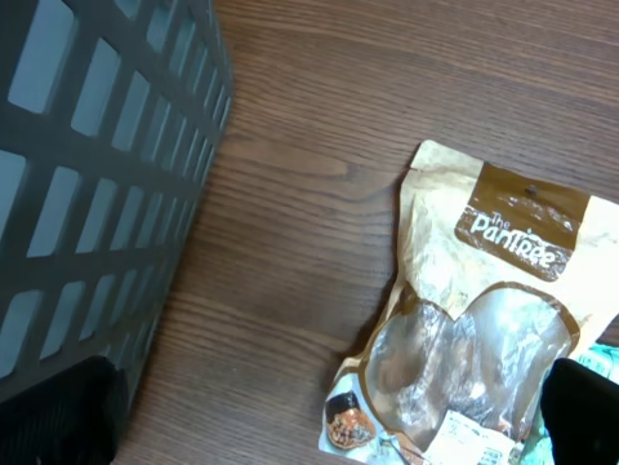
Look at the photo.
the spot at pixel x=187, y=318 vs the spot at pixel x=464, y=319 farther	The spot at pixel x=187, y=318
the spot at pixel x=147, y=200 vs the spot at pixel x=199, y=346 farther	The spot at pixel x=199, y=346
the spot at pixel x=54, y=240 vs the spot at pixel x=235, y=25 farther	The spot at pixel x=235, y=25
